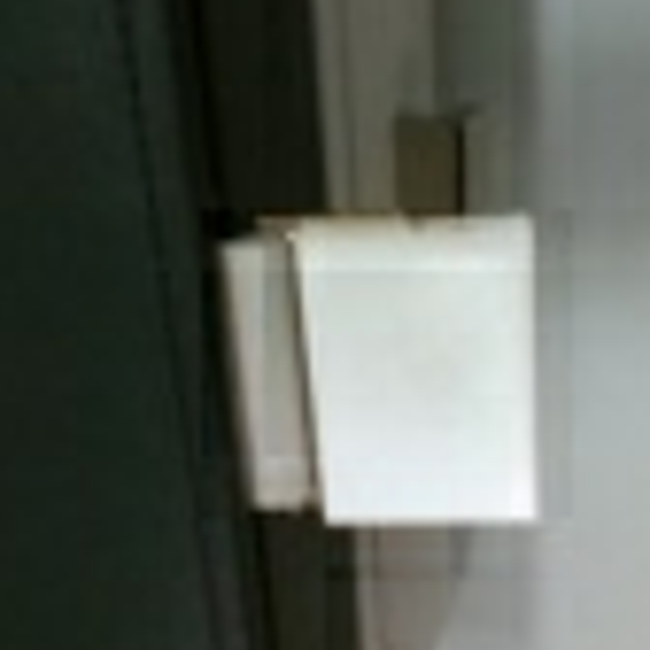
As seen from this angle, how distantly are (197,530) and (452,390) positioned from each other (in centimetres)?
4.5

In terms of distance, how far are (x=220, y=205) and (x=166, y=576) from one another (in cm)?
6.0

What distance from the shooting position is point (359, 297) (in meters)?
0.153

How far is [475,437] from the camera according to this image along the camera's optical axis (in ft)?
0.527

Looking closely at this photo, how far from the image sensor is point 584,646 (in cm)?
30.4

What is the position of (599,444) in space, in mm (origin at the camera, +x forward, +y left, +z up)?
(277, -65, -28)

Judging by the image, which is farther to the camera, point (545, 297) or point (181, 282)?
point (545, 297)

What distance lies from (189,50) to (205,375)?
44mm

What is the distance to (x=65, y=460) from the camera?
0.571ft

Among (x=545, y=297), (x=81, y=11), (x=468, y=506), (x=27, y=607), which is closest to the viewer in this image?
(x=81, y=11)

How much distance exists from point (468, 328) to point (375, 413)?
0.059ft

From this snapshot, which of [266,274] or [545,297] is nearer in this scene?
[266,274]

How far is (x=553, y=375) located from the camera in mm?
273

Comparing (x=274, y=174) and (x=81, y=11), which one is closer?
(x=81, y=11)

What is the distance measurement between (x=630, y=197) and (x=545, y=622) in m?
0.118

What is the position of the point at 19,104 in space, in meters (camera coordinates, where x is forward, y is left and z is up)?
(0.151, 0.039, 0.028)

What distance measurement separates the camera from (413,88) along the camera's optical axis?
235 mm

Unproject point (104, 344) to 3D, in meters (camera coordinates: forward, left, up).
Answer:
(0.163, 0.031, -0.003)

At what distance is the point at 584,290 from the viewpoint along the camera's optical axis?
0.262 meters

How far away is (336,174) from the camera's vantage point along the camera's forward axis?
0.644 ft

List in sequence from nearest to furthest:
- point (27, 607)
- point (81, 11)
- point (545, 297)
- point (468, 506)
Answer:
point (81, 11) → point (468, 506) → point (27, 607) → point (545, 297)

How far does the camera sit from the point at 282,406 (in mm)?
165

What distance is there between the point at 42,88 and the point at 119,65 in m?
0.012
